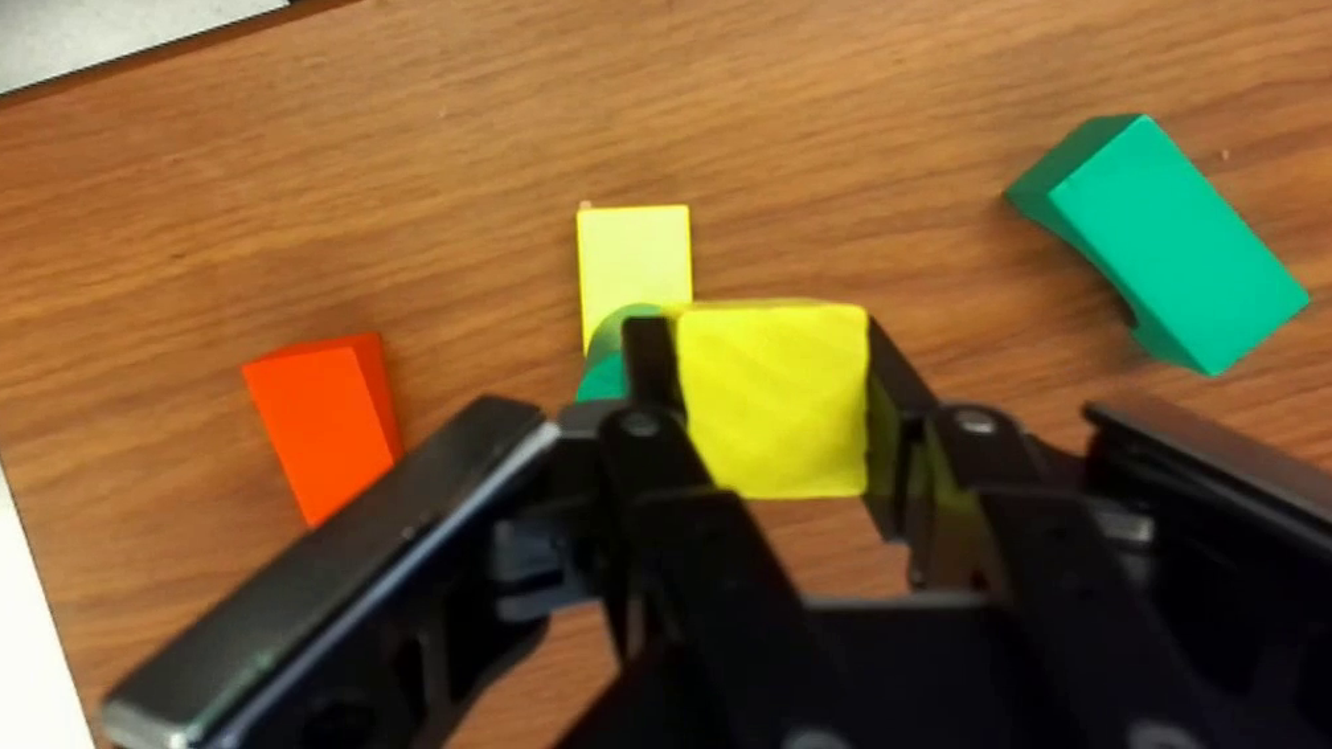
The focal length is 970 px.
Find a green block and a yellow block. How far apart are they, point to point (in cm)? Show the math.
Green block: at (1113, 191), depth: about 23.0 cm
Yellow block: at (773, 356), depth: about 15.8 cm
Offset across the image: about 9.9 cm
Depth offset = 23.0 - 15.8 = 7.2 cm
Straight-line distance = sqrt(offset across the image^2 + depth offset^2) = sqrt(9.9^2 + 7.2^2) = 12.2 cm
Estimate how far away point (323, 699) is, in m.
0.086
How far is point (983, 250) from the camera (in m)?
0.263
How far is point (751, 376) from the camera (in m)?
0.158
